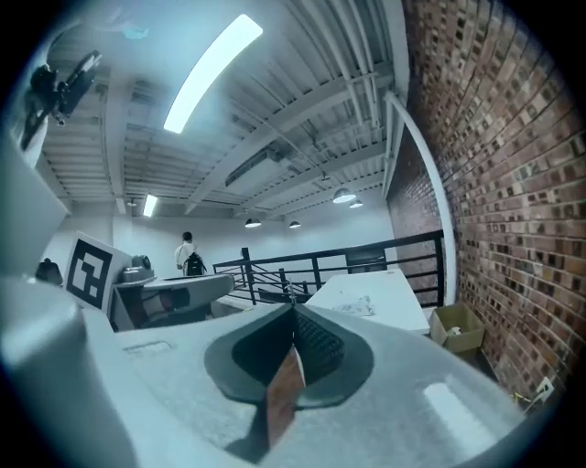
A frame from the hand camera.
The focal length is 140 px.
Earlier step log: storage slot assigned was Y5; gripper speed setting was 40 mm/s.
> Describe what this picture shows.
A fisheye view from a gripper shows its dark jaws in front of a large room with a brick wall, a railing, a white table, hanging lamps and a person in the background.
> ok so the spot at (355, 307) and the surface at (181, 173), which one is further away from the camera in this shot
surface at (181, 173)
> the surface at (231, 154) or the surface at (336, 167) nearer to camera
surface at (231, 154)
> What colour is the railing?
Black
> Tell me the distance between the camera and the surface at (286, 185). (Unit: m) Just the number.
3.93
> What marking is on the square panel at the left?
It has a black-and-white, blocky square pattern like a fiducial marker.
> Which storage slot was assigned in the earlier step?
Y5
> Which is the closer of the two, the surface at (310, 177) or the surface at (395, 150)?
surface at (395, 150)
